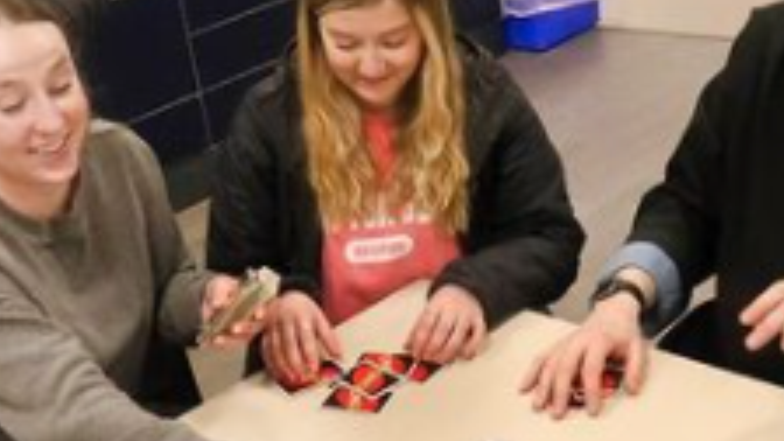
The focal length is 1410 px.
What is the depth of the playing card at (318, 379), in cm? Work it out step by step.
Opposite edges: (283, 391), (341, 366)
Real span ≈ 8.3 cm
Span in the image = √((341 − 283)² + (391 − 366)²) = 63 px
Depth = focal length × real span ÷ span in the image = 1410 × 8.3 ÷ 63 = 185.8 cm
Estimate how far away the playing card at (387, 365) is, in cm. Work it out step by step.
Opposite edges: (359, 356), (417, 370)
Real span ≈ 7.9 cm
Span in the image = √((417 − 359)² + (370 − 356)²) = 60 px
Depth = focal length × real span ÷ span in the image = 1410 × 7.9 ÷ 60 = 185.7 cm
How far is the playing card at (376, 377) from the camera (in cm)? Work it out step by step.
Opposite edges: (340, 375), (403, 374)
Real span ≈ 8.1 cm
Span in the image = √((403 − 340)² + (375 − 374)²) = 63 px
Depth = focal length × real span ÷ span in the image = 1410 × 8.1 ÷ 63 = 181.3 cm
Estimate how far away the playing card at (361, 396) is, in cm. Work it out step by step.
Opposite edges: (327, 394), (387, 403)
Real span ≈ 7.5 cm
Span in the image = √((387 − 327)² + (403 − 394)²) = 61 px
Depth = focal length × real span ÷ span in the image = 1410 × 7.5 ÷ 61 = 173.4 cm
